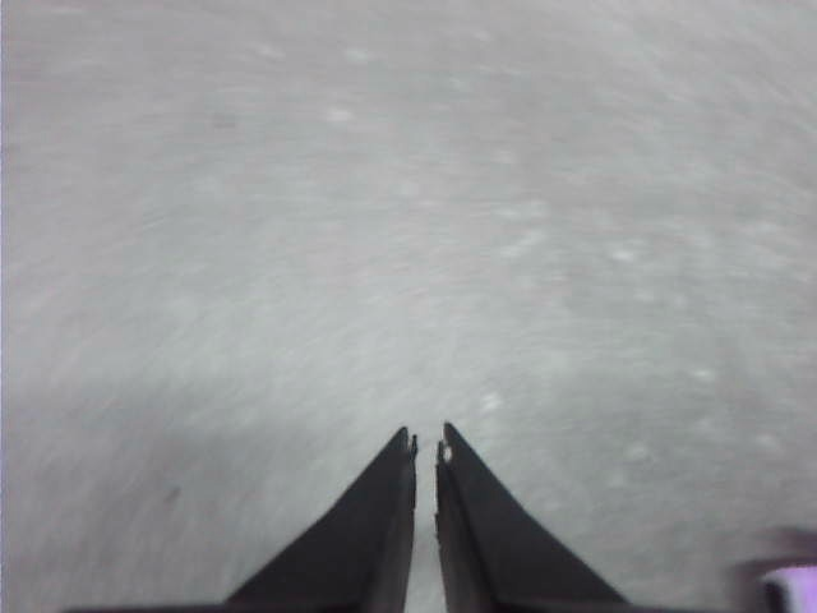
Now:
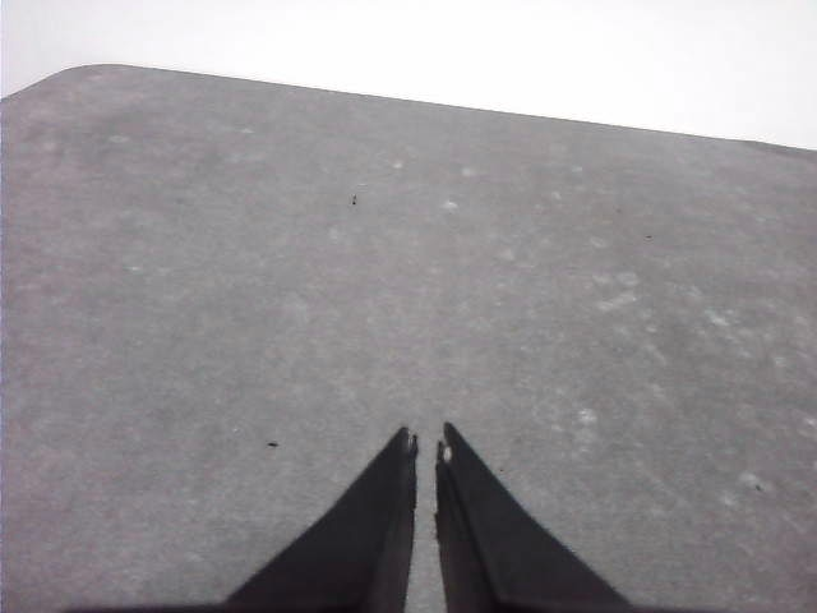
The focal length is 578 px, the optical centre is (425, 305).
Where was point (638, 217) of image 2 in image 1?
[554, 116]
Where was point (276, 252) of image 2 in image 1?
[144, 221]
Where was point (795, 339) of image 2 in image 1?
[697, 270]
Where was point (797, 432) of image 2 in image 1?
[685, 389]
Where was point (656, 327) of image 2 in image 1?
[563, 274]
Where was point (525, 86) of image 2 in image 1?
out of view
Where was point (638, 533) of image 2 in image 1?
hidden
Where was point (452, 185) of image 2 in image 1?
[347, 86]
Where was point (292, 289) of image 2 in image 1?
[170, 276]
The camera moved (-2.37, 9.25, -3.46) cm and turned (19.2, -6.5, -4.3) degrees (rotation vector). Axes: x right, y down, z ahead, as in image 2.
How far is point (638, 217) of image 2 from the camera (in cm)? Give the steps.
Same point in image 1: (554, 116)
Lens distortion: small
Corrected for the turn = (554, 116) rotated by (-19.2, 6.5, 4.3) degrees = (624, 326)
Disparity in y = 326 - 217 = 109 px
Pixels from centre = 326 - 305 = 21 px
Depth = (focal length * move down - pixels from centre * move ahead) / disparity = (578 * 9.25 - 21 * (-3.46)) / 109 = (5346.5 - (-72.66)) / 109 = 5419.16 / 109 = 49.7 cm
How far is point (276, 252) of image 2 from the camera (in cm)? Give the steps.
Same point in image 1: (144, 221)
Lens distortion: small
Corrected for the turn = (144, 221) rotated by (-19.2, 6.5, 4.3) degrees = (221, 398)
Disparity in y = 398 - 252 = 146 px
Pixels from centre = 398 - 305 = 93 px
Depth = (focal length * move down - pixels from centre * move ahead) / disparity = (578 * 9.25 - 93 * (-3.46)) / 146 = (5346.5 - (-321.78)) / 146 = 5668.28 / 146 = 38.8 cm
